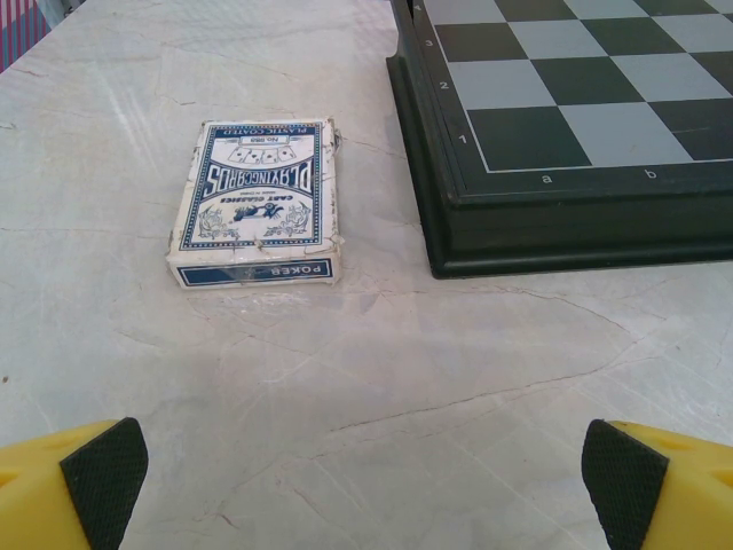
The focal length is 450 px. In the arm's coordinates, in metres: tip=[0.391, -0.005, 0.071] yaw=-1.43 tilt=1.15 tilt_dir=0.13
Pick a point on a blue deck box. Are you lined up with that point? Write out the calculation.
Blue deck box: pixel (254, 203)
Going straight down, the gripper lands at: (360, 509)
Gap right in the image ≈ -0.045 m
Gap up in the image ≈ 0.113 m
Image right, in the arm's axes = (cos(yaw), sin(yaw)) = (cos(-1.43), sin(-1.43)) = (0.140, -0.990)
Image up, in the arm's axes = (-sin(yaw), cos(yaw)) = (0.990, 0.140)
Move = gap right × image right + gap up × image up = -0.045 × (0.140, -0.990) + 0.113 × (0.990, 0.140) = (0.106, 0.060) m
Target = tip + move = (0.391, -0.005) + (0.106, 0.060) = (0.497, 0.055) m
Length of the move = √(0.106² + 0.060²) = 0.122 m
Lined up (within 0.02 m)? 0.122 ≥ 0.02, so no
